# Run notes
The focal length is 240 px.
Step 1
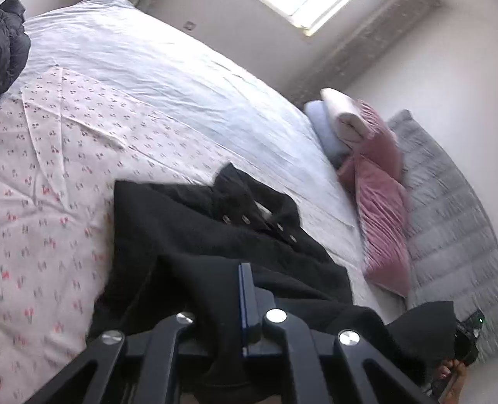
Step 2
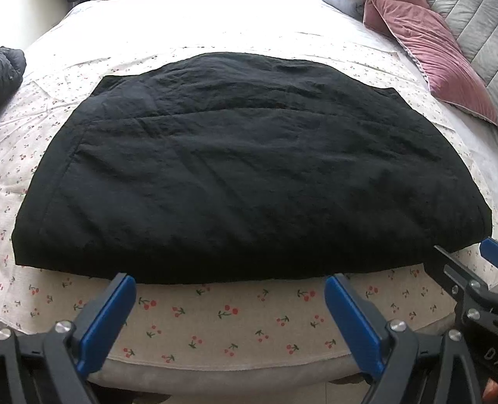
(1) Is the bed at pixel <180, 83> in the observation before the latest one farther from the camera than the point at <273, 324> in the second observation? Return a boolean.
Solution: True
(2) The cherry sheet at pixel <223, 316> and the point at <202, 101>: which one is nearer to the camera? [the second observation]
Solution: cherry sheet at pixel <223, 316>
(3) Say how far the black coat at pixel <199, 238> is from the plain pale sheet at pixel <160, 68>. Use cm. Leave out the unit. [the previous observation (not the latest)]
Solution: 65.8
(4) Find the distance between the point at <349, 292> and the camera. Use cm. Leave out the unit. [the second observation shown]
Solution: 10.0
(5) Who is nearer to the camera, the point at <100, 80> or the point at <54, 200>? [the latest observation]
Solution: point at <54, 200>
